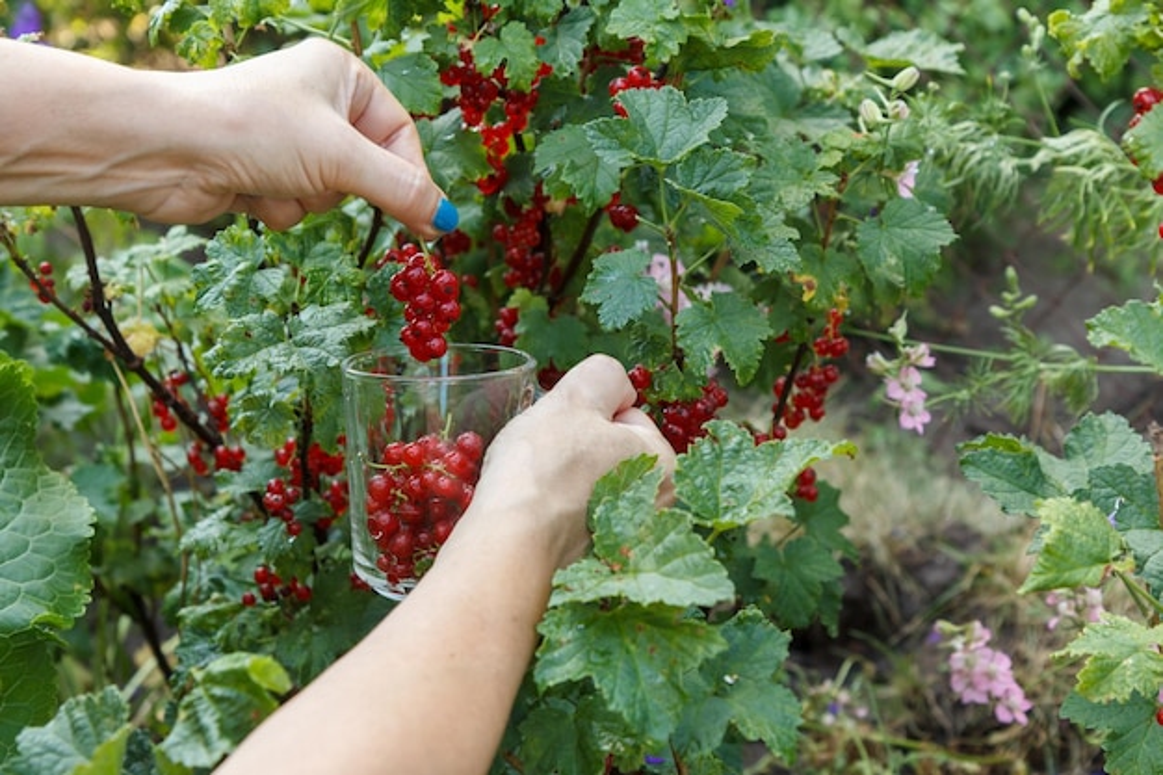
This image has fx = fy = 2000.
Comparing the real dimensions of the pink flower at x=983, y=673 and the clear drinking glass at x=420, y=450, the bigger is the clear drinking glass.
The true width of the pink flower at x=983, y=673 is 0.04 m.
The longest visible dimension of the glass rim is 0.08 m.
